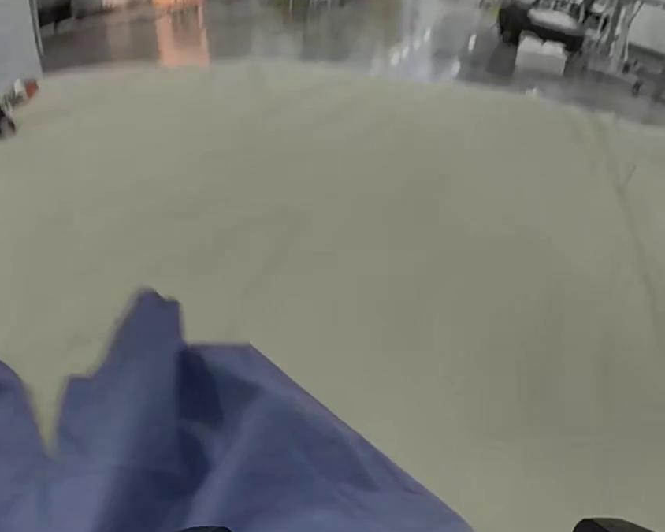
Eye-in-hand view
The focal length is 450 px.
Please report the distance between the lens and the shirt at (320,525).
The camera is 17.3 centimeters from the shirt at (320,525).
